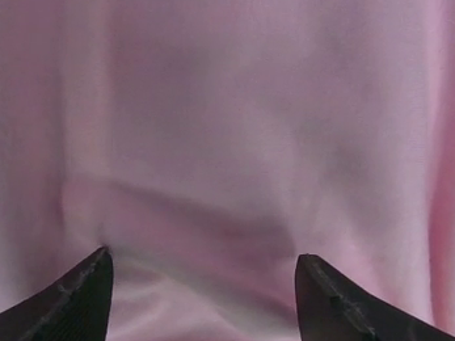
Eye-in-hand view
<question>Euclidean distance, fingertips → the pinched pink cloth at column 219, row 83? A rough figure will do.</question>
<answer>approx. 0.05m</answer>
